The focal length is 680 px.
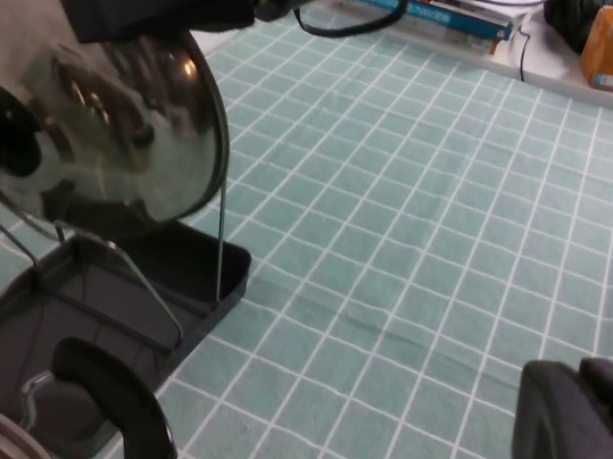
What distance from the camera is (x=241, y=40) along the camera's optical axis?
36.00 inches

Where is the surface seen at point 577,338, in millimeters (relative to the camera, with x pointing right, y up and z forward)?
(216, -87, 553)

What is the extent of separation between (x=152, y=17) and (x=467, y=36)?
0.750 metres

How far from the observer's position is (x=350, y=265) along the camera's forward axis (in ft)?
1.922

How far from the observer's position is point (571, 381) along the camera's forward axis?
101 mm

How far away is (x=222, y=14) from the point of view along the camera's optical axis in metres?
0.281

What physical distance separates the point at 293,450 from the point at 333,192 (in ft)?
0.958

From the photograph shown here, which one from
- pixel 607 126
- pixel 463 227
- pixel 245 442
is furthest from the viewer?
pixel 607 126

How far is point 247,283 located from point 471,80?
503mm

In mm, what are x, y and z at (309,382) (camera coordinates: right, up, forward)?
(2, -108, 482)

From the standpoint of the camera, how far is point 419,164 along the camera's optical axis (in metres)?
0.729

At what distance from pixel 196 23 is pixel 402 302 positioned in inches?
13.10

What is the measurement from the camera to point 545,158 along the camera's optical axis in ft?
2.536

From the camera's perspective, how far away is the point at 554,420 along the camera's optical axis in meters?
0.090

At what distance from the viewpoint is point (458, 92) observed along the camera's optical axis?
0.876 meters

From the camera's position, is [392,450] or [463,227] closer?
[392,450]

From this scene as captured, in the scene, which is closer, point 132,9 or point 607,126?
point 132,9

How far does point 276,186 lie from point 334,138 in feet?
0.390

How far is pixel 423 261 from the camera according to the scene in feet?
1.977

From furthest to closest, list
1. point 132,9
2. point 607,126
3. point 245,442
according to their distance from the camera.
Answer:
point 607,126
point 245,442
point 132,9

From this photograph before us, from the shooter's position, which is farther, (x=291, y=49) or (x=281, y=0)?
(x=291, y=49)

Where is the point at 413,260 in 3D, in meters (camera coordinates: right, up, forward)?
(0.094, -0.027, 0.601)

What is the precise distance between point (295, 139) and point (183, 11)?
1.505 feet
